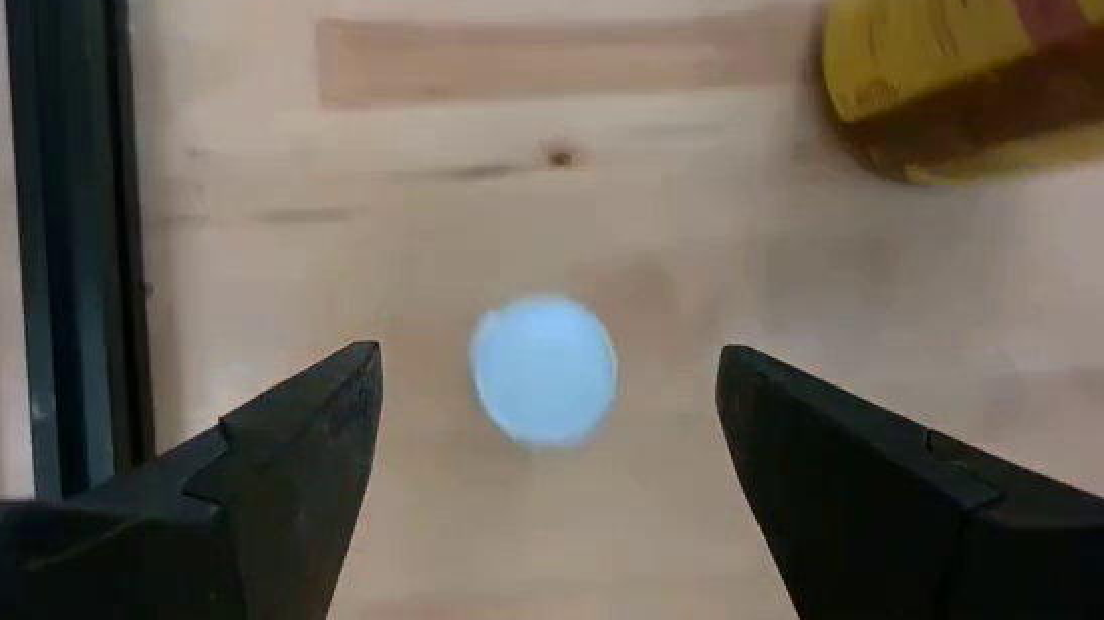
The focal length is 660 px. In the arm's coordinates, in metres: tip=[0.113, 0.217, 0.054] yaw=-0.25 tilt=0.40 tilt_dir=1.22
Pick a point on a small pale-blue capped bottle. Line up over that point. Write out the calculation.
Small pale-blue capped bottle: at (542, 369)
Where the gripper would land: (558, 371)
Gap right in the picture ≈ -0.002 m
Gap up in the picture ≈ 0.000 m
Picture right, in the arm's axes = (cos(yaw), sin(yaw)) = (cos(-0.25), sin(-0.25)) = (0.969, -0.247)
Picture up, in the arm's axes = (-sin(yaw), cos(yaw)) = (0.247, 0.969)
Move = gap right × picture right + gap up × picture up = -0.002 × (0.969, -0.247) + 0.000 × (0.247, 0.969) = (-0.002, 0.000) m
Goal = tip + move = (0.113, 0.217) + (-0.002, 0.000) = (0.111, 0.217) m
Distance to move = √((-0.002)² + 0.000²) = 0.002 m
Lined up before the move (within 0.02 m)? 0.002 < 0.02, so yes
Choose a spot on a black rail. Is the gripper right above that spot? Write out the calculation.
Black rail: at (67, 198)
Where the gripper would land: (558, 371)
Gap right in the picture ≈ -0.112 m
Gap up in the picture ≈ 0.038 m
Picture right, in the arm's axes = (cos(yaw), sin(yaw)) = (cos(-0.25), sin(-0.25)) = (0.969, -0.247)
Picture up, in the arm's axes = (-sin(yaw), cos(yaw)) = (0.247, 0.969)
Move = gap right × picture right + gap up × picture up = -0.112 × (0.969, -0.247) + 0.038 × (0.247, 0.969) = (-0.099, 0.064) m
Goal = tip + move = (0.113, 0.217) + (-0.099, 0.064) = (0.014, 0.281) m
Distance to move = √((-0.099)² + 0.064²) = 0.118 m
Lined up (within 0.02 m)? 0.118 ≥ 0.02, so no
